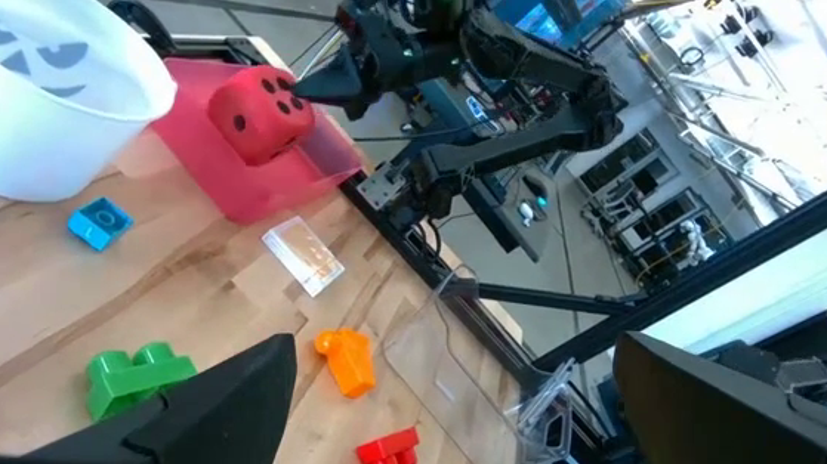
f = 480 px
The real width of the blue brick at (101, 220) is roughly 3.4 cm.
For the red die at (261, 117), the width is 8.7 cm.
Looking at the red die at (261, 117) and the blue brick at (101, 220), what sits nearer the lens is the blue brick.
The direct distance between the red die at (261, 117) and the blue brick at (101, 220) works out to 18.1 cm.
